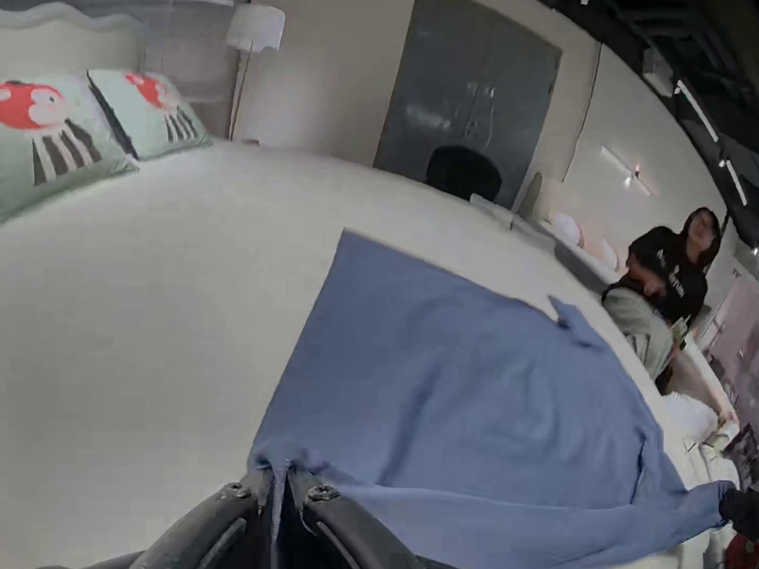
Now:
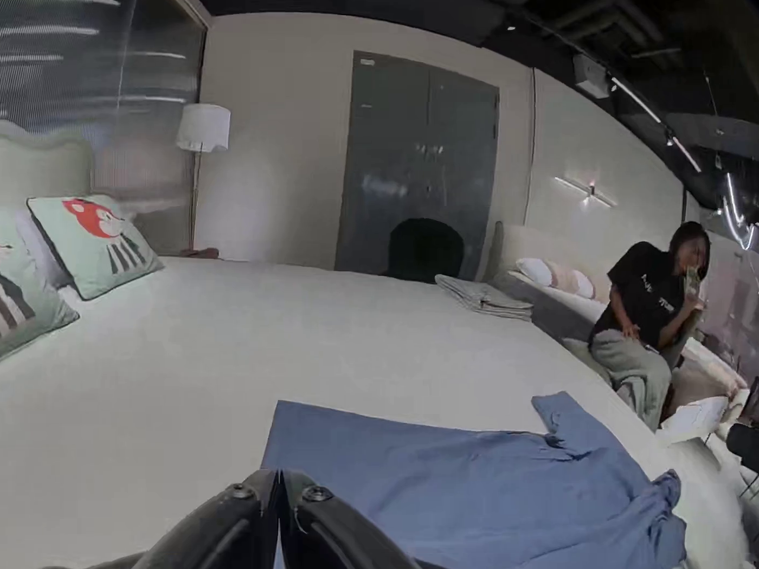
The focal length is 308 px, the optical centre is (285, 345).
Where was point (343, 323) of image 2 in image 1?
[387, 203]
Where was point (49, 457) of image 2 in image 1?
[129, 244]
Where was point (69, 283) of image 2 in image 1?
[126, 144]
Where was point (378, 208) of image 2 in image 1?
[421, 133]
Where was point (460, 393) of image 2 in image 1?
[487, 268]
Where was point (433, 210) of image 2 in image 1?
[475, 146]
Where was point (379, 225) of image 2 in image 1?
[419, 149]
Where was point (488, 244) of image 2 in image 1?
[524, 190]
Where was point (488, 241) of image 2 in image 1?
[525, 188]
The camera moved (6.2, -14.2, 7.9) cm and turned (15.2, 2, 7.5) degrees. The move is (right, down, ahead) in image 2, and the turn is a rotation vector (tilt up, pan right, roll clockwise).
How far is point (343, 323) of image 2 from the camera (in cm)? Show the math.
In image 1: (387, 203)
Lens distortion: too large to triangulate
Depth ≈ 71.7 cm
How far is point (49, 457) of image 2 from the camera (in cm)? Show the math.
In image 1: (129, 244)
Lens distortion: too large to triangulate
Depth ≈ 28.6 cm
